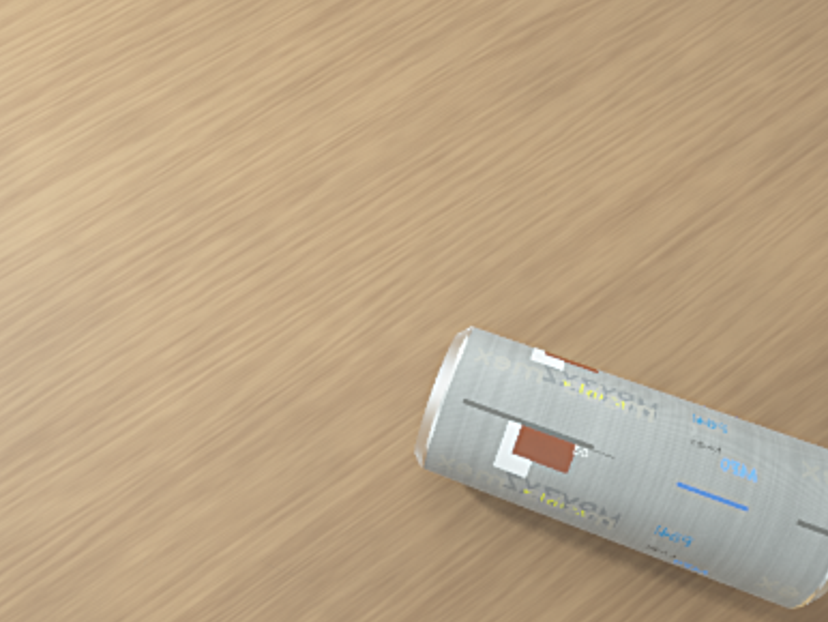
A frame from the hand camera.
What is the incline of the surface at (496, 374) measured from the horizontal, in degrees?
12

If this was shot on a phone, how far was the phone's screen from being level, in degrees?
23

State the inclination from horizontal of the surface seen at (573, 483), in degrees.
45

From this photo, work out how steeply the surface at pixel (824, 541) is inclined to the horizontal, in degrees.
21

